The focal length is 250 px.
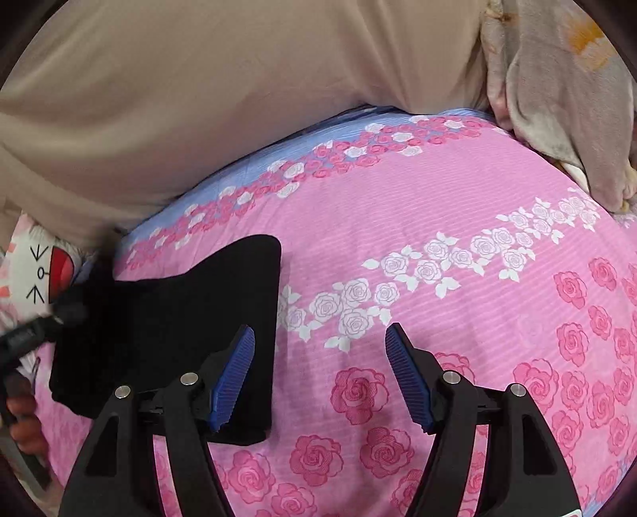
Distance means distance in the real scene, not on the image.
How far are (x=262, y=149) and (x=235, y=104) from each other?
0.137m

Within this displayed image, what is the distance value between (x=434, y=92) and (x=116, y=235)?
840 millimetres

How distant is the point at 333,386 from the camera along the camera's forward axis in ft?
0.486

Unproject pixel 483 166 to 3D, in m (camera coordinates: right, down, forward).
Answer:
(0.215, -0.133, 0.252)

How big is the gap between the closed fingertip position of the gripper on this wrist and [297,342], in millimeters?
56

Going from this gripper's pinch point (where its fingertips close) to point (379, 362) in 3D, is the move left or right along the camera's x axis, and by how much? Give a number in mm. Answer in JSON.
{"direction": "right", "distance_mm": 38}

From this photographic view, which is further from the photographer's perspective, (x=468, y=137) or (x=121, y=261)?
(x=121, y=261)

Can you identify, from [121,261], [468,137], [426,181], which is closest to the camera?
[426,181]

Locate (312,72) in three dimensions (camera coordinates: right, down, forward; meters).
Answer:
(-0.013, -0.324, 0.315)

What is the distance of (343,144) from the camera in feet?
1.254

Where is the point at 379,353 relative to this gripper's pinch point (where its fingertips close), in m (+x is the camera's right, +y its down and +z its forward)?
(0.038, 0.021, 0.025)

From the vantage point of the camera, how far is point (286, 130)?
16.70 inches

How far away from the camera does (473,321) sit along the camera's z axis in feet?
0.472

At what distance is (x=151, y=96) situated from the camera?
0.257 meters

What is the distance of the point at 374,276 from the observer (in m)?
0.197

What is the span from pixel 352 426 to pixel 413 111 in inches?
19.74

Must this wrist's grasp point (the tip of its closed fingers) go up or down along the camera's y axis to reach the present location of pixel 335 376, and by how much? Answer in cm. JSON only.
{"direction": "down", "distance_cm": 3.6}

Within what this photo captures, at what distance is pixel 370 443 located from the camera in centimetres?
11.5

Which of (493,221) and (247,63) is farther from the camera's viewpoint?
(247,63)

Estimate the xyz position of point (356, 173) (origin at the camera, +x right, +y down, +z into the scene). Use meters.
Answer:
(0.050, -0.128, 0.317)

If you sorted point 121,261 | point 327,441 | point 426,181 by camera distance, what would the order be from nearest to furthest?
point 327,441 → point 426,181 → point 121,261

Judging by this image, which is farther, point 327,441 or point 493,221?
point 493,221

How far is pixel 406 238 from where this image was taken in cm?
21.3

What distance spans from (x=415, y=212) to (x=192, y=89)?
14.80 inches

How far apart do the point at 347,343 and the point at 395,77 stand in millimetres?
443

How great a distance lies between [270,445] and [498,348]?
0.533 feet

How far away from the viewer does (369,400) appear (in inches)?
5.31
